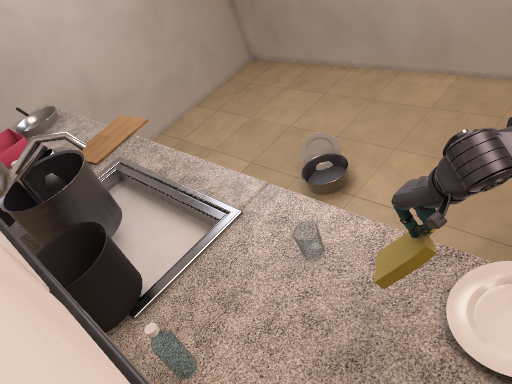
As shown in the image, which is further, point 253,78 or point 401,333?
point 253,78

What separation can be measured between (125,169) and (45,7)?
6.608ft

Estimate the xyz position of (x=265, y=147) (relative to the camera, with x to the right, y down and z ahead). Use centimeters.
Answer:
(7.1, -33.1, 328.2)

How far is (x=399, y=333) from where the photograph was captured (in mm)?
923

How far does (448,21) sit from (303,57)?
4.693ft

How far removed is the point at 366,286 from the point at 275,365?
0.276m

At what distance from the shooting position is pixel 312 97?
3578mm

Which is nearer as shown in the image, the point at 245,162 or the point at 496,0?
the point at 496,0

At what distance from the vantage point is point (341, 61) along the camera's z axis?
12.336 feet

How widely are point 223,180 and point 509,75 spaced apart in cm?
228.6

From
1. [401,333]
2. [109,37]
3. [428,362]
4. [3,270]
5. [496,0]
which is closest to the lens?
[3,270]

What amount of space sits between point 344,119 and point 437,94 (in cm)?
64.1

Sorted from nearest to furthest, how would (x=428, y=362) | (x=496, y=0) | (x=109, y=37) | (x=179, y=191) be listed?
(x=428, y=362) → (x=179, y=191) → (x=496, y=0) → (x=109, y=37)

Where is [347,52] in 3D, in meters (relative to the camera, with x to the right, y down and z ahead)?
(0.756, -1.152, 3.647)

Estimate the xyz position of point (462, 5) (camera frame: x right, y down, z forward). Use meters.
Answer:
(1.286, -1.162, 2.751)

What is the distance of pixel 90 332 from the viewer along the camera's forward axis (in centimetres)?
64.4

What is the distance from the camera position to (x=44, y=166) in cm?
157.4

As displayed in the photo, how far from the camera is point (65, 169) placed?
1601 mm

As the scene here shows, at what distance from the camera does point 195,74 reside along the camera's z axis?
13.614ft

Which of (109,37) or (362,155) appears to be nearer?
(362,155)

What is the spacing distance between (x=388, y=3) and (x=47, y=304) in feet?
10.500

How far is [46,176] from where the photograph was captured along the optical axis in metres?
1.592

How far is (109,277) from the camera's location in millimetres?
1161
